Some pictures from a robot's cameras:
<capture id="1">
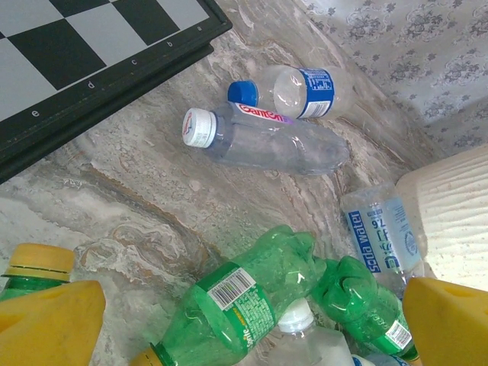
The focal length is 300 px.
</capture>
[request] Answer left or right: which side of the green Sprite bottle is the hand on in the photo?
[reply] right
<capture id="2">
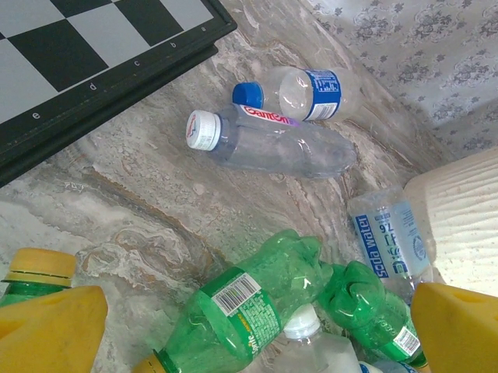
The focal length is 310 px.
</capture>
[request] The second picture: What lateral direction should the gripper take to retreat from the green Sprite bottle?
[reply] right
